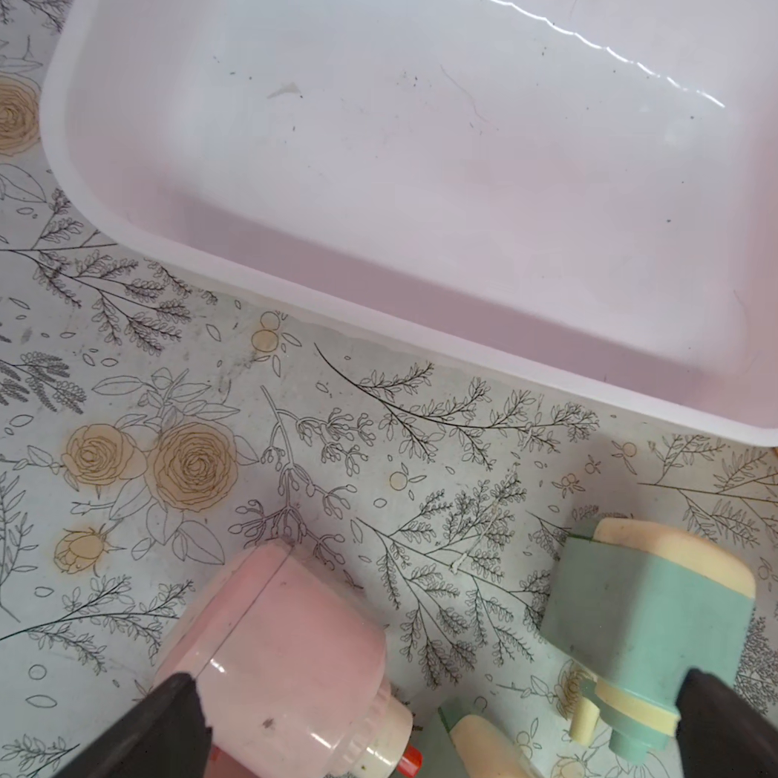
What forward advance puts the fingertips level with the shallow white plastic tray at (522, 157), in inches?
10.3 inches along the approach axis.
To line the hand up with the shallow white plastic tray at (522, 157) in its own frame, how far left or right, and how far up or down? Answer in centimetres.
Move 4.5 centimetres right and 7.8 centimetres up.
